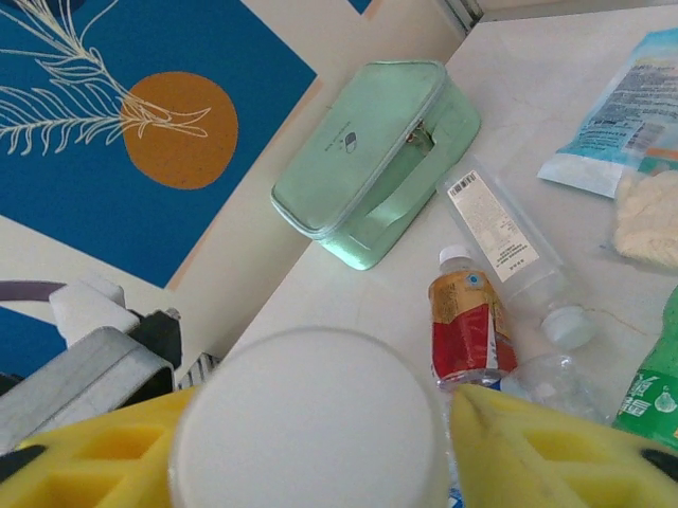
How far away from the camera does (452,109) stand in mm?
470

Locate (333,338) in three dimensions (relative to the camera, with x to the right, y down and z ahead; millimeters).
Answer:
(-1, 14, 67)

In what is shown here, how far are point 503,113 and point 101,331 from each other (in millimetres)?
488

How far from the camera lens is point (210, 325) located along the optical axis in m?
0.706

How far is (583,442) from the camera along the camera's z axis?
0.068 metres

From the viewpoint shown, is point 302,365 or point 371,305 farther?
point 371,305

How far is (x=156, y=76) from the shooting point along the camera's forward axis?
1.763 ft

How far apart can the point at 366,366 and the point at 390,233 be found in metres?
0.440

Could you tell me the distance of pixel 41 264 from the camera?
0.567 m

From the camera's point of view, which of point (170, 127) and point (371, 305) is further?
point (170, 127)

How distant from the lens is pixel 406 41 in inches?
25.76

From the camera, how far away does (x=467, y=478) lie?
0.081 m

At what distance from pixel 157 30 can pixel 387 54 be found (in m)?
0.334

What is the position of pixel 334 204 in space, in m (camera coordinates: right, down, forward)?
(-0.003, -0.057, 0.482)

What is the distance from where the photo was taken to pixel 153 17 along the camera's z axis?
1.678 ft

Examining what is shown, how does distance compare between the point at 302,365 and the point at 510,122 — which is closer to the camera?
the point at 302,365

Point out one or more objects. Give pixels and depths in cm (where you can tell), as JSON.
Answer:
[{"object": "red-labelled bottle", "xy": [471, 328], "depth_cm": 31.8}, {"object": "clear white-labelled bottle", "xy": [509, 242]}, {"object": "blue-white packet", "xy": [636, 106], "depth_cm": 35.3}, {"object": "mint-green zip pouch", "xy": [376, 159], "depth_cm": 46.7}]

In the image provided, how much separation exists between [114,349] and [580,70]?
1.652ft
